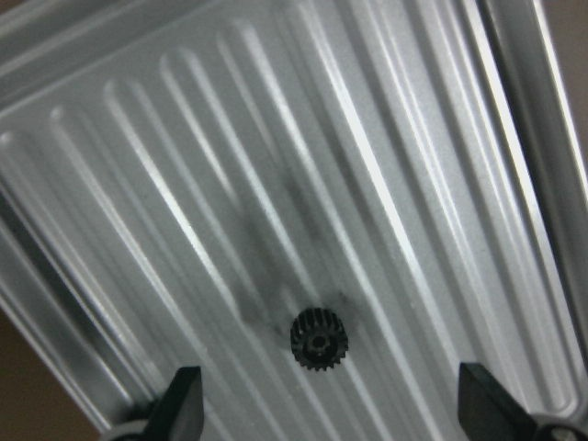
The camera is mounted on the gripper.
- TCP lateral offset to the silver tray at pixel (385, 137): Right by 2 centimetres.
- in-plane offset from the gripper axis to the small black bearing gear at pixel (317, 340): Left by 0 centimetres, then up by 1 centimetre.
